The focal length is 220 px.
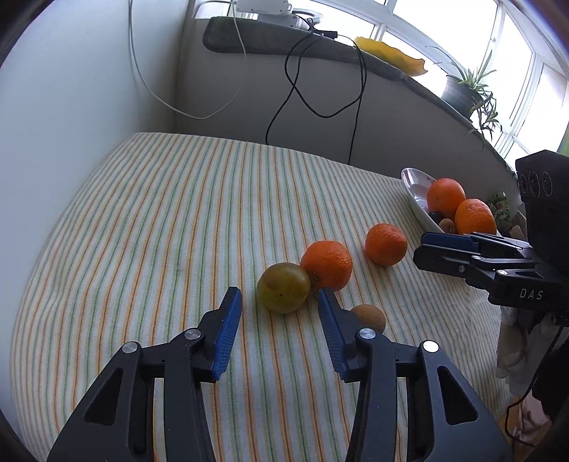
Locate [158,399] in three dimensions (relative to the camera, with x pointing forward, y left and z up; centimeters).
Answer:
(7.9, 6.5, -8.7)

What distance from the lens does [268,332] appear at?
0.126 meters

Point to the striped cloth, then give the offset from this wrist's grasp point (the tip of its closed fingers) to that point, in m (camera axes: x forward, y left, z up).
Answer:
(149,220), offset (0.024, 0.105, 0.047)

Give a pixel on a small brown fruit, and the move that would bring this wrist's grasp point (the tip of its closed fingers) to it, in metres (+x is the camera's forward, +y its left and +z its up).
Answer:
[370,317], offset (-0.004, -0.058, -0.018)

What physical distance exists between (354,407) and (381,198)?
0.801 ft

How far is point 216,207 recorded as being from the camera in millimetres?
182

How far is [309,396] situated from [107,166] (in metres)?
0.284

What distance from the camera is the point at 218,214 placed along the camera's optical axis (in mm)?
178

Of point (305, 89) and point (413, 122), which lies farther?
point (413, 122)

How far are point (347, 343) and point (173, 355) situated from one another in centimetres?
6.4

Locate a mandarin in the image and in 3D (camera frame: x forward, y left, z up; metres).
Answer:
(327, 265), at (0.138, -0.030, -0.018)

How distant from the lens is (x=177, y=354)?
6.4 centimetres

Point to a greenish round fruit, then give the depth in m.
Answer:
(283, 292), 0.126 m

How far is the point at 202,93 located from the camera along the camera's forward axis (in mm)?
361

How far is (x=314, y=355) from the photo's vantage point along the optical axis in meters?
0.121

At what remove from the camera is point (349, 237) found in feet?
0.653

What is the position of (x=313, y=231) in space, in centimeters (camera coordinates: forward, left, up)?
(19.4, -3.0, 0.5)

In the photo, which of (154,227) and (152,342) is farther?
(154,227)

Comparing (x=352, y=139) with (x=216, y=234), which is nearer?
(x=216, y=234)

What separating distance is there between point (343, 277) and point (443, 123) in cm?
59.5

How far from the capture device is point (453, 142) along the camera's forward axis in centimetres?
45.5
